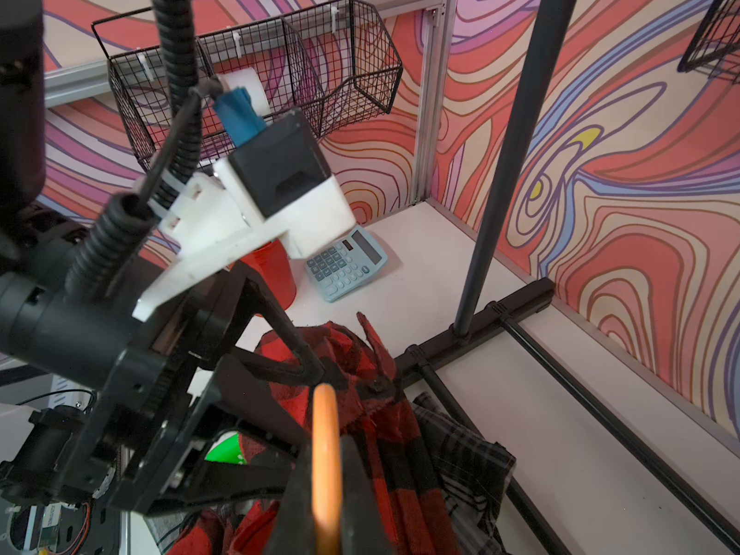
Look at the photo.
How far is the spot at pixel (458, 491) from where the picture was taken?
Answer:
296 mm
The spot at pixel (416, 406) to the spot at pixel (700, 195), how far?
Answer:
410 mm
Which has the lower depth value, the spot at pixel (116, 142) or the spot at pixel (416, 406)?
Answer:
the spot at pixel (416, 406)
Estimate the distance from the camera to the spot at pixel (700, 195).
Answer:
420 mm
